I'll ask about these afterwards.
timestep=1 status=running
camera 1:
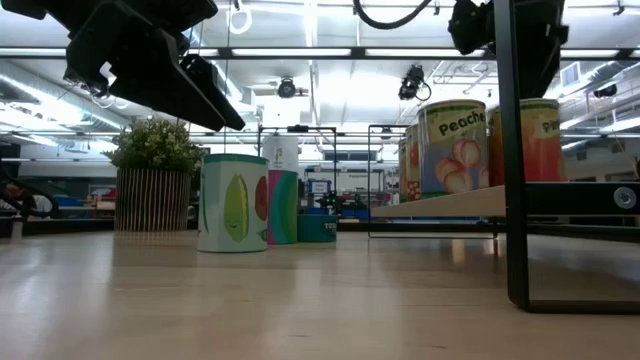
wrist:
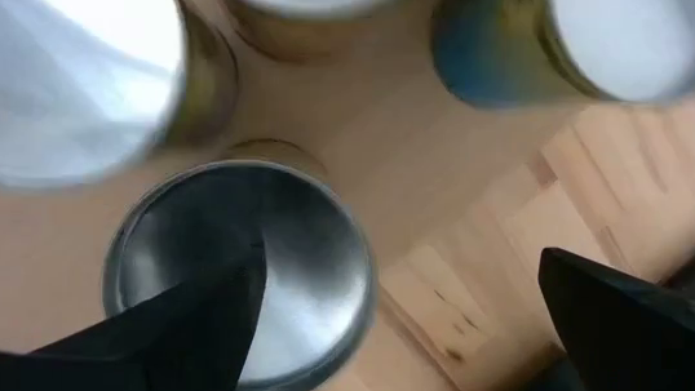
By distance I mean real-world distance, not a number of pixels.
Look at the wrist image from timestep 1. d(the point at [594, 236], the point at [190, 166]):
10 inches.
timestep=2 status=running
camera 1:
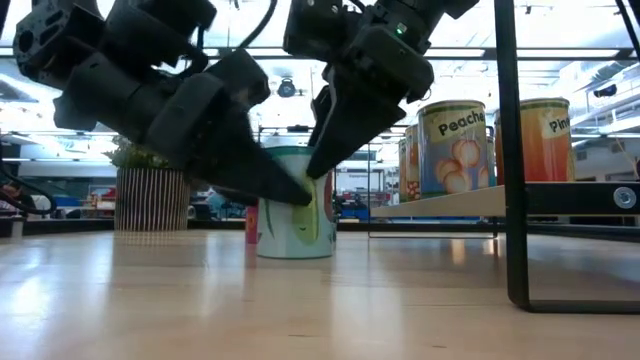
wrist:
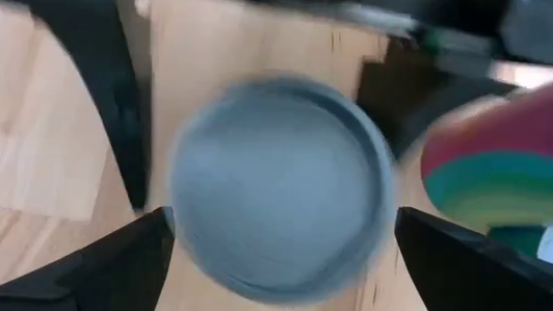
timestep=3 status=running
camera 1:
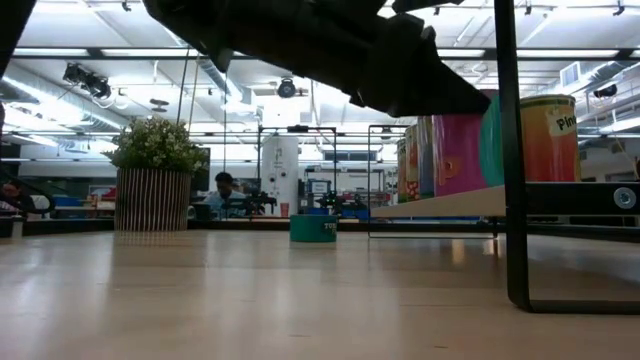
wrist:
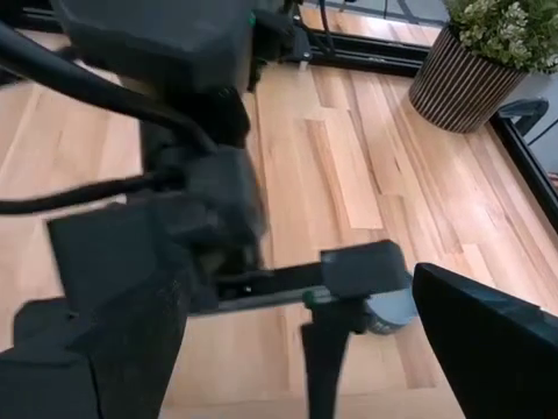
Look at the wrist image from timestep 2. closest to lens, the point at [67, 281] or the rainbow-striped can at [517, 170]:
The point at [67, 281].
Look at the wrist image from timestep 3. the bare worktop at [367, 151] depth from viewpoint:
20 inches.
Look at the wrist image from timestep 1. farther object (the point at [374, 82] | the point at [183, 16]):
The point at [374, 82].
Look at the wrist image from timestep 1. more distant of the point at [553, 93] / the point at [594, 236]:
The point at [594, 236].
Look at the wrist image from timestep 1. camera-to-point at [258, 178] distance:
5 inches.
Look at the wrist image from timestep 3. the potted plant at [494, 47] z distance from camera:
18 inches.
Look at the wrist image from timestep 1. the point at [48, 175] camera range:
4 inches.
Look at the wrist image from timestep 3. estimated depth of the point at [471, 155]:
22 inches.
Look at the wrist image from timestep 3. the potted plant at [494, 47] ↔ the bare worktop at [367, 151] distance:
8 inches.
